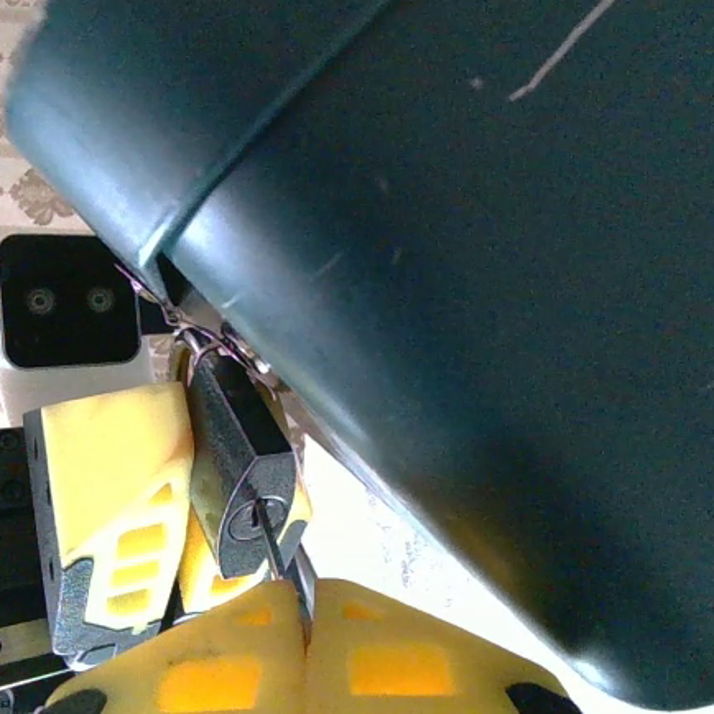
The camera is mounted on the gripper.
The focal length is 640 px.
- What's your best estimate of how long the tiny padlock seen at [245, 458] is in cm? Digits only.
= 3.9
